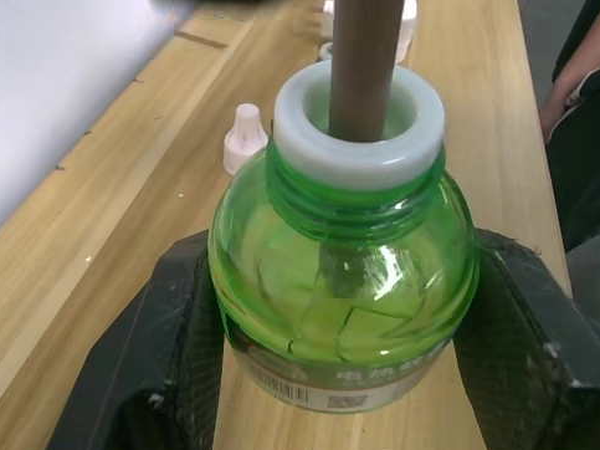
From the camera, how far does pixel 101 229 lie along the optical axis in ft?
0.800

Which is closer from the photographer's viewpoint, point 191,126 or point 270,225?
point 270,225

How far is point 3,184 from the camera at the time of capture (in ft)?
0.863

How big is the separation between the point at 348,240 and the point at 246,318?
20 mm

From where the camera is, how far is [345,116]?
0.060m

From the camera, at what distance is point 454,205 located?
0.073m

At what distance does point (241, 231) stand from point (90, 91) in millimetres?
290

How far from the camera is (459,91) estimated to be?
36.3 centimetres

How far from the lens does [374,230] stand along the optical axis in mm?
64

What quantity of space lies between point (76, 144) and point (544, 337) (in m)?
0.284

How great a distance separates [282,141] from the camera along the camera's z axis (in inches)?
2.40

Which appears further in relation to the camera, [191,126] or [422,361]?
[191,126]

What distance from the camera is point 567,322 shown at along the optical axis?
6.4 cm

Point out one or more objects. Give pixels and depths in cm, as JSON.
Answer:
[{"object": "small white cap", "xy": [244, 138], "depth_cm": 27.1}]

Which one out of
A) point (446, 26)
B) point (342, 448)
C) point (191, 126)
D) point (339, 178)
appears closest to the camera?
point (339, 178)

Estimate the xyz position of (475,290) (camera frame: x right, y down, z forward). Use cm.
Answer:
(2.7, 1.0, 7.7)

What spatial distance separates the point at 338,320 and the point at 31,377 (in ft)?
0.572

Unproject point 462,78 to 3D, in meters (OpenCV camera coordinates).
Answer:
(0.126, -0.113, 0.375)
